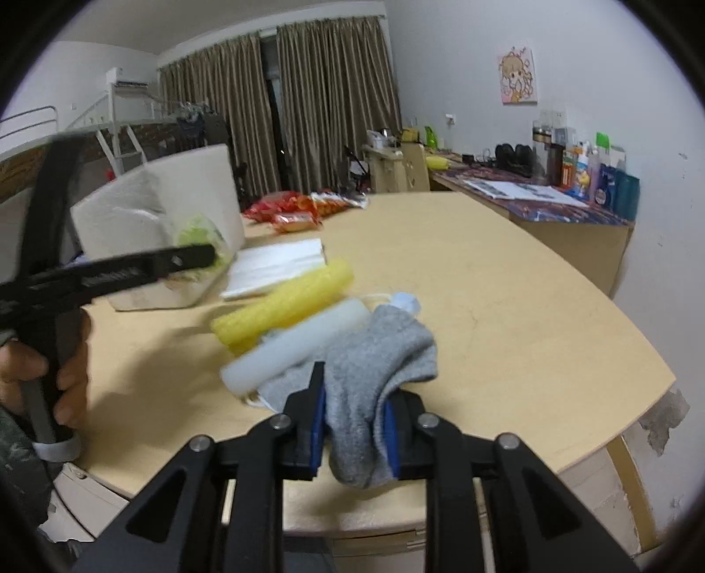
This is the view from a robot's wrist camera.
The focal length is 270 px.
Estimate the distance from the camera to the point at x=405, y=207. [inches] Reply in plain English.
Roughly 18.7 inches from the viewpoint.
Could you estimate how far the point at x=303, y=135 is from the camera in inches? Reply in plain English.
Approximately 118.7 inches.
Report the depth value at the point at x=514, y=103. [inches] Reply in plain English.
Estimated at 34.8 inches.
